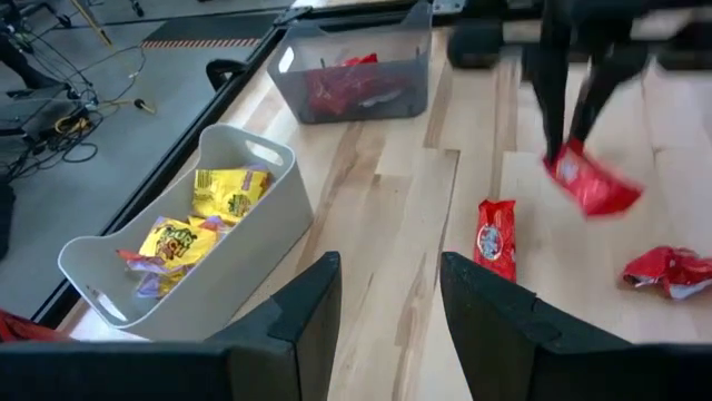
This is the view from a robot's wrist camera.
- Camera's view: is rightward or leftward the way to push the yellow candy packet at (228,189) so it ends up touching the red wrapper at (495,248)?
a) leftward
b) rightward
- b)
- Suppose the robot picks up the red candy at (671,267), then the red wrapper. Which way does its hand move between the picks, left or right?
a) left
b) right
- a)
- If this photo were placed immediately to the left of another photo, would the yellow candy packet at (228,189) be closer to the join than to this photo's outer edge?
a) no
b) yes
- a)
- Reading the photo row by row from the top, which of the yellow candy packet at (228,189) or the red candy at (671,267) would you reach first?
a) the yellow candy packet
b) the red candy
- a)
